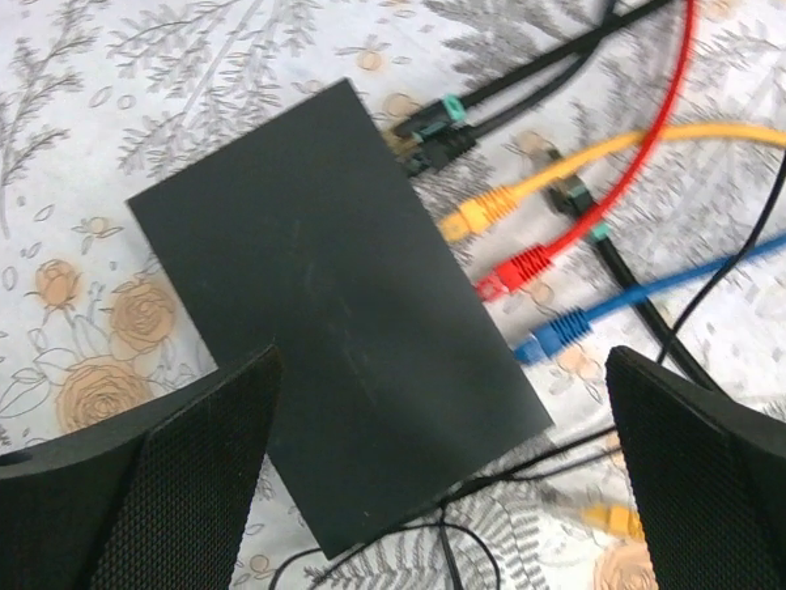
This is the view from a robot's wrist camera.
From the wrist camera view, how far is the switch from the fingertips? ~7.8 centimetres.
